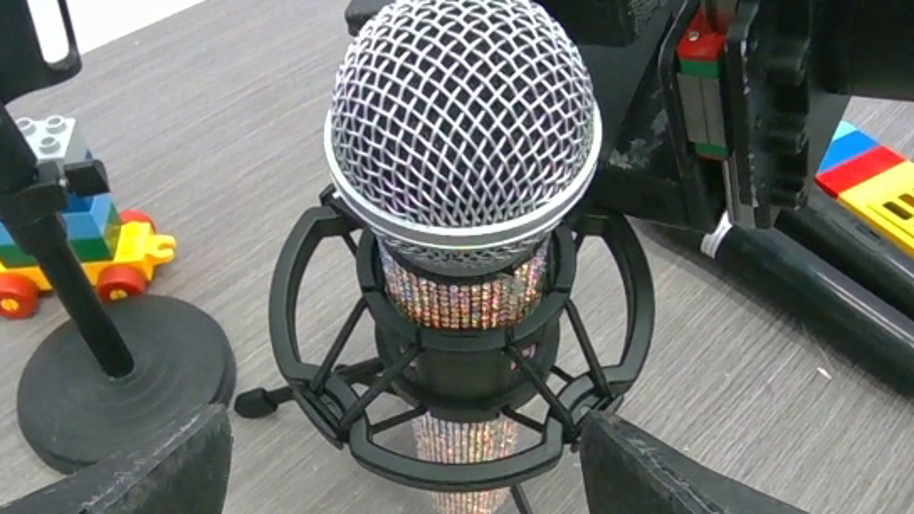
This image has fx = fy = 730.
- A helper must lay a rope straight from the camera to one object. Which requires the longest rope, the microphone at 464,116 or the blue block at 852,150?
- The blue block.
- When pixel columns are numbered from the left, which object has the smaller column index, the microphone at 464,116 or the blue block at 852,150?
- The microphone.
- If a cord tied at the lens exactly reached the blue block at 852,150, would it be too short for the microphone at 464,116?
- No.
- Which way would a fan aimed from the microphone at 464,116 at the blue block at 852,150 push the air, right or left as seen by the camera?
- Right.
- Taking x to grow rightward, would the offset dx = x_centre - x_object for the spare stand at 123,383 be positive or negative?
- Positive.
